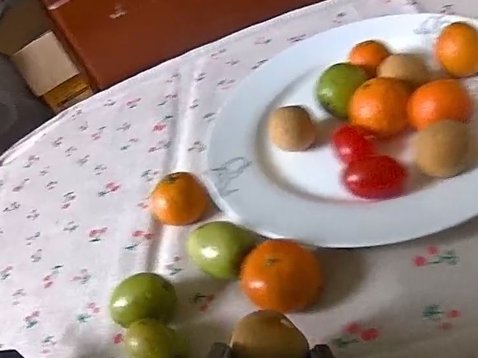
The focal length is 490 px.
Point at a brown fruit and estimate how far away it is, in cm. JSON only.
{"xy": [290, 128], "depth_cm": 25.7}
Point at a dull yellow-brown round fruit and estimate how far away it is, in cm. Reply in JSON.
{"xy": [438, 149], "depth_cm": 20.5}
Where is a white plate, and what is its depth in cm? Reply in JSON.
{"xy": [286, 195], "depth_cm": 24.5}
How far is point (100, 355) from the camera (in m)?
0.235
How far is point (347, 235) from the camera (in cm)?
21.1
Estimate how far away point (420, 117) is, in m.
0.226
